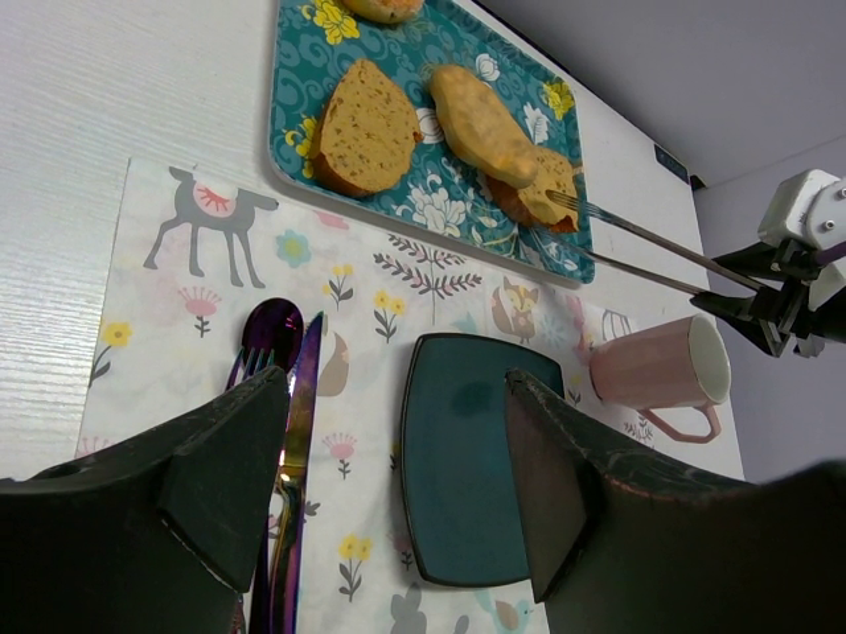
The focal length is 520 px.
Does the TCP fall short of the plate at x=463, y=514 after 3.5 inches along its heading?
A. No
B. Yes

A

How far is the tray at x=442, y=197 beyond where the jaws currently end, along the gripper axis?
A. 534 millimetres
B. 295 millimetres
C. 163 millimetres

B

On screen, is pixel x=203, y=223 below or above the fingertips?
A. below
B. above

B

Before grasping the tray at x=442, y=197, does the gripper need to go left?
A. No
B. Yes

A

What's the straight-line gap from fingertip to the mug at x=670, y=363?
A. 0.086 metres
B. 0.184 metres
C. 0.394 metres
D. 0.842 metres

C

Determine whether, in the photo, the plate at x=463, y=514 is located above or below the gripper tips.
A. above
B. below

B

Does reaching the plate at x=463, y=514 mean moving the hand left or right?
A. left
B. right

B

